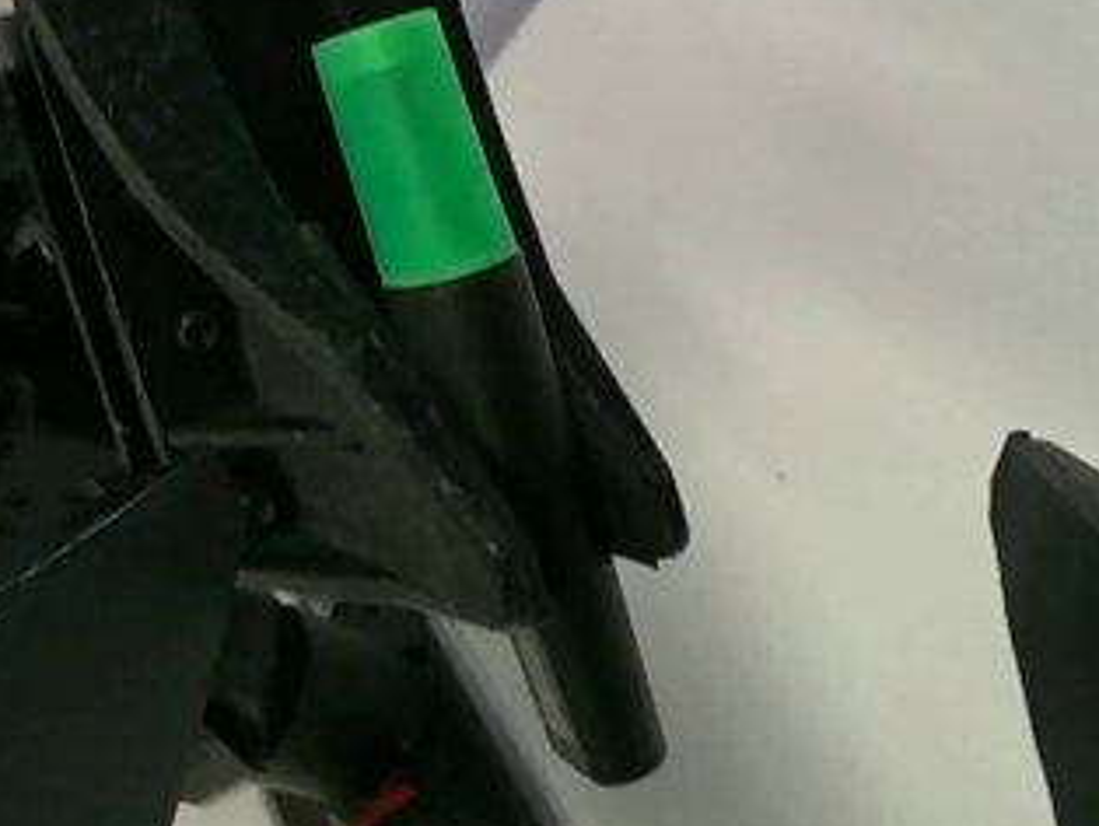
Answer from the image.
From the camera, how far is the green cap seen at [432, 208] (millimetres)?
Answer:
Roughly 165 millimetres from the viewpoint.
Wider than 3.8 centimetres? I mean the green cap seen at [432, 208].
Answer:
No
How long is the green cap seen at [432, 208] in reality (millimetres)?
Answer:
Approximately 31 millimetres.
